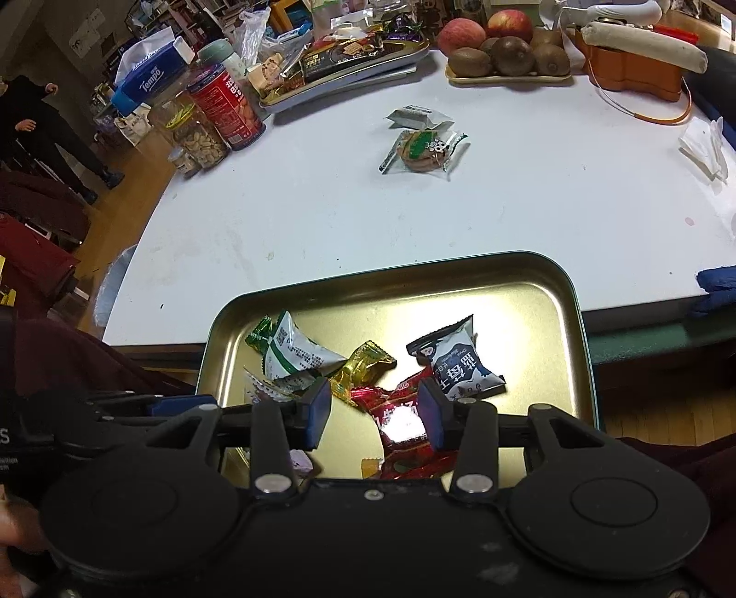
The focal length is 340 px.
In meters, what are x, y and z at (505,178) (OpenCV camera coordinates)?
(0.129, -0.126, 0.309)

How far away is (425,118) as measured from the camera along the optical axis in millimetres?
366

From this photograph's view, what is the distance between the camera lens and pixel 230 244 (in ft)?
1.345

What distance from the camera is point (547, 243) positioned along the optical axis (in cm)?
26.4

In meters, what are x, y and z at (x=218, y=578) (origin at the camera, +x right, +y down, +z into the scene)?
(-0.022, 0.039, 0.033)

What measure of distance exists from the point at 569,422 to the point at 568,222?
24.6cm

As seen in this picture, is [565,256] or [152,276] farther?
[152,276]

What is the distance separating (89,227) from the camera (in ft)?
6.027

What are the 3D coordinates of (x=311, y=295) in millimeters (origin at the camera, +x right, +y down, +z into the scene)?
(-57, -9, 300)

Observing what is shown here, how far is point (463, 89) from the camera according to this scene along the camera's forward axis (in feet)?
1.331

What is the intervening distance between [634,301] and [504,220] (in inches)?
5.38

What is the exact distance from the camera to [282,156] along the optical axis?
0.468 metres

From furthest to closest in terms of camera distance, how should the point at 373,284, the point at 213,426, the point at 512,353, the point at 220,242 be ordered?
1. the point at 220,242
2. the point at 373,284
3. the point at 512,353
4. the point at 213,426

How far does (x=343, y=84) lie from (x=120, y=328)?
53.2 centimetres

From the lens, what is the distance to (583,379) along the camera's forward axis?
0.628 ft

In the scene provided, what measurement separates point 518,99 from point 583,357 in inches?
13.83

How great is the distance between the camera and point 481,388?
203 mm

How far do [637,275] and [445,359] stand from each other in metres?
0.182

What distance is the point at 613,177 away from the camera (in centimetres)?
26.7

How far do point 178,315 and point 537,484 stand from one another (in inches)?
17.24

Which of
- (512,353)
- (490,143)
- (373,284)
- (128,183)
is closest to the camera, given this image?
(512,353)

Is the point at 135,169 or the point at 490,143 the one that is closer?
the point at 490,143

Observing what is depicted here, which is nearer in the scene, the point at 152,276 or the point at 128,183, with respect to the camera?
the point at 152,276
